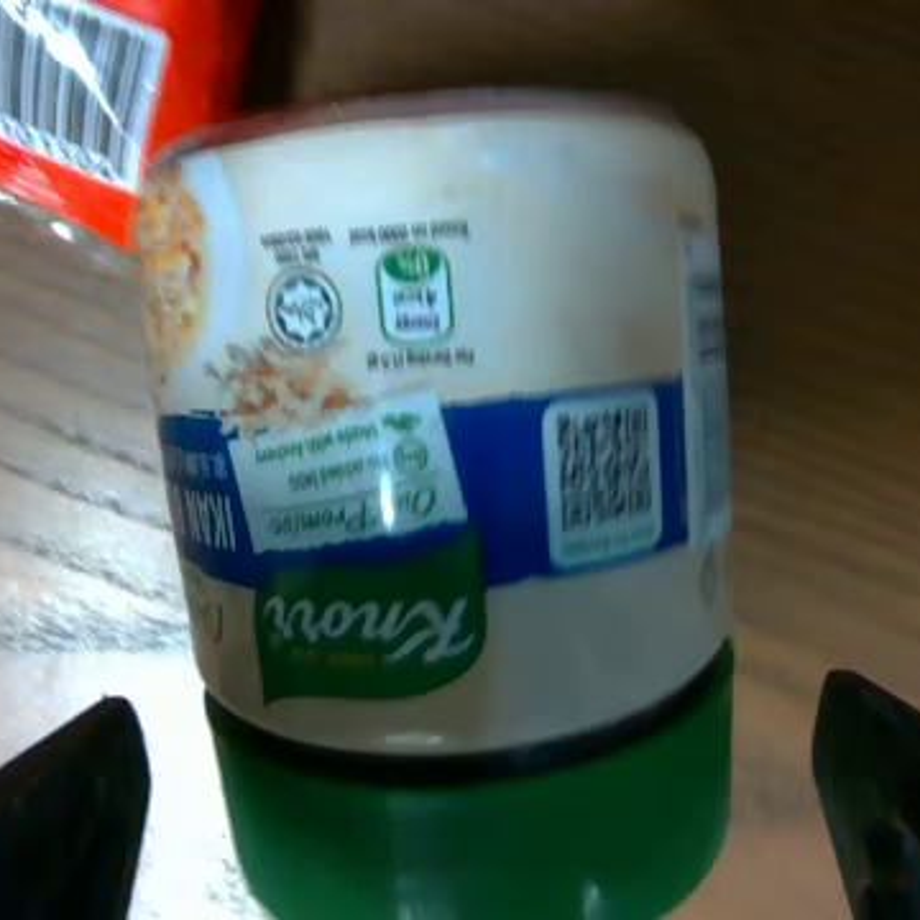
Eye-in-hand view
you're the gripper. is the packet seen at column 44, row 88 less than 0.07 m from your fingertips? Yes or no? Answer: No
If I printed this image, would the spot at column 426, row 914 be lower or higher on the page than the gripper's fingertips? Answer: Lower
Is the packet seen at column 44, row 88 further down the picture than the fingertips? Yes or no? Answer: No
